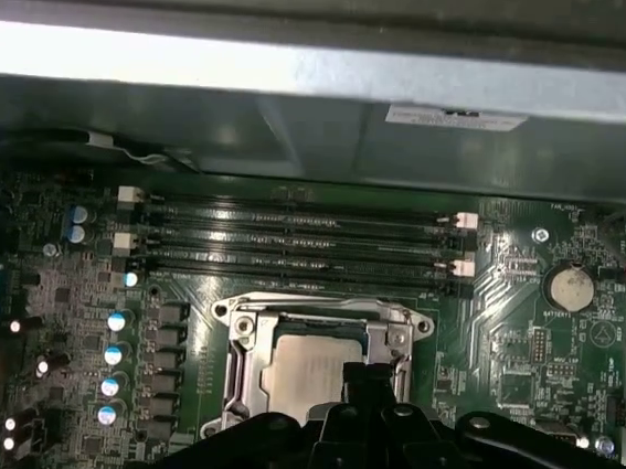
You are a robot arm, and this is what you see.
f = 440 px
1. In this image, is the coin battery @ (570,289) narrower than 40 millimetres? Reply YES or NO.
YES
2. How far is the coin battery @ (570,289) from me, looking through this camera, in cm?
19.8 centimetres
